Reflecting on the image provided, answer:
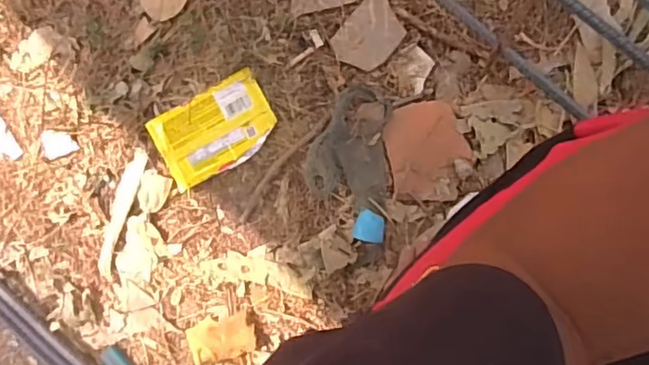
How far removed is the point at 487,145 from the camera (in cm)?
65.7

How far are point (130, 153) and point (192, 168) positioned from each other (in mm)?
87

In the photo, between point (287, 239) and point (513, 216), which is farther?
point (287, 239)

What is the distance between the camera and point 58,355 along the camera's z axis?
2.375 feet

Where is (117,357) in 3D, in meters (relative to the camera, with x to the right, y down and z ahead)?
(-0.255, 0.215, 0.728)

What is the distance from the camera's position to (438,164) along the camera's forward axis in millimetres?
661

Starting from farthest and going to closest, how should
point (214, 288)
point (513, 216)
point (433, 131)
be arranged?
point (214, 288)
point (433, 131)
point (513, 216)

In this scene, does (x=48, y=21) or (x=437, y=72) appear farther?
(x=48, y=21)

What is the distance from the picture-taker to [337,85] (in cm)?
68.8

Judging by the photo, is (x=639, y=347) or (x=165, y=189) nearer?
(x=639, y=347)

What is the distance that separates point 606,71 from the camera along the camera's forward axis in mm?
628

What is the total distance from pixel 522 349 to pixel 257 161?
519 millimetres

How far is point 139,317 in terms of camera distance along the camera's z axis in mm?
725

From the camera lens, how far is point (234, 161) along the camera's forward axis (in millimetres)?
713

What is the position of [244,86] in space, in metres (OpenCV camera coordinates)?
(-0.095, -0.114, 0.706)

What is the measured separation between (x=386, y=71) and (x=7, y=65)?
48.8 cm

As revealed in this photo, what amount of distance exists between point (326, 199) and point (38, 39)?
42.0cm

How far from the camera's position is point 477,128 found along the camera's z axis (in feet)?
2.166

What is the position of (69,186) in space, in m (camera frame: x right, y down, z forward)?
(-0.318, 0.005, 0.737)

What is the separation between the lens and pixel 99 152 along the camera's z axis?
2.404 ft

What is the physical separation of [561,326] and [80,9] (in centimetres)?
70.6

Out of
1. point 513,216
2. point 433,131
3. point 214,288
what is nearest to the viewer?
point 513,216

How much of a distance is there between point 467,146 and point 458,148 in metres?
0.011
